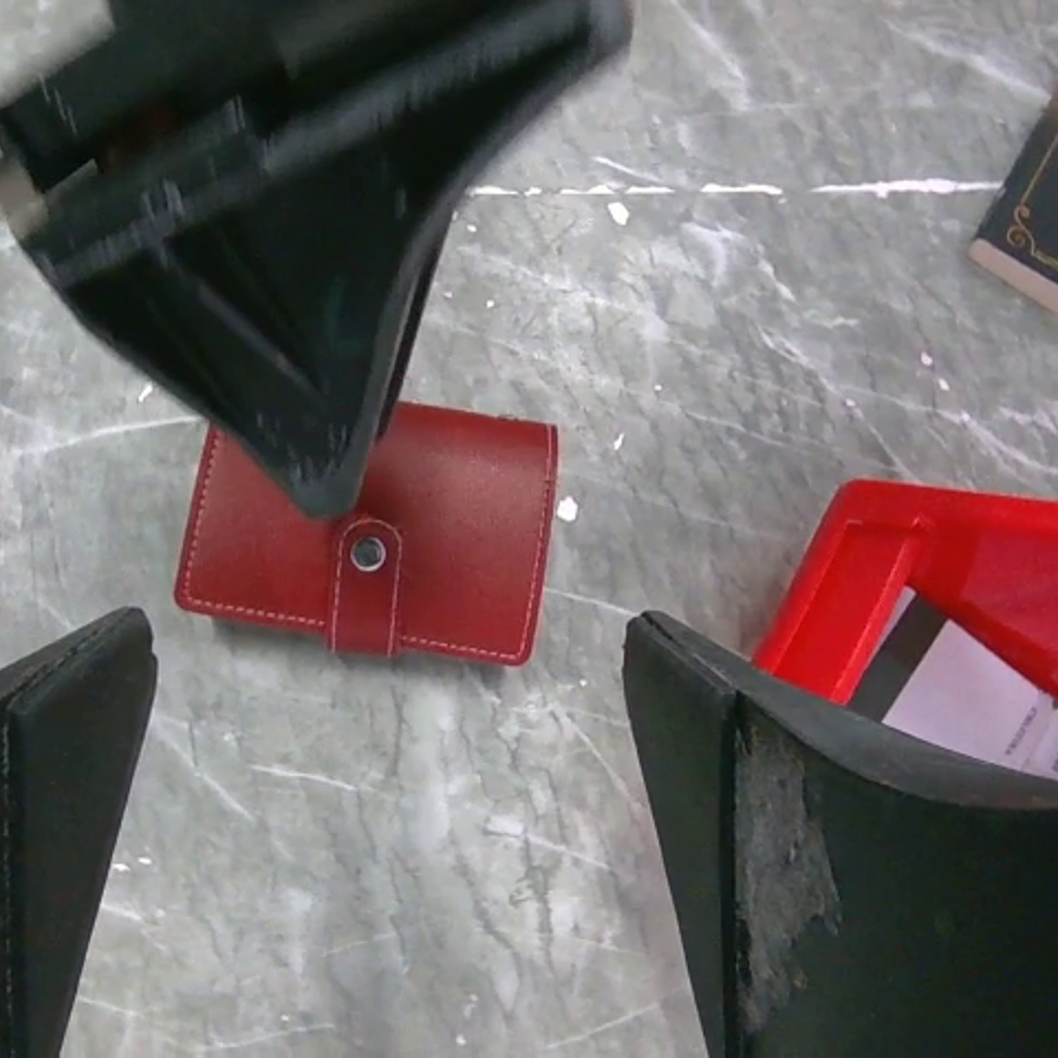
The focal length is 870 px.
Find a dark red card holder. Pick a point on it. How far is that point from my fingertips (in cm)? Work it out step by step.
Where the fingertips would meet: pixel (401, 620), depth ≈ 14.9 cm
Dark red card holder: pixel (435, 563), depth ≈ 25.4 cm
Forward = object depth - fingertip depth = 25.4 - 14.9 = 10.5 cm
Right of the fingertips ≈ 0.8 cm
Down from the fingertips ≈ -0.5 cm
Distance = √(forward² + right² + down²) = √(10.5² + 0.8² + (-0.5)²) = 10.5 cm
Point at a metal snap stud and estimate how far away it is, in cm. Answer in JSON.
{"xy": [366, 552], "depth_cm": 24.6}
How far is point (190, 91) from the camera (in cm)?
12.6
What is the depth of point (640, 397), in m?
0.294
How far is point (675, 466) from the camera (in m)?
0.289
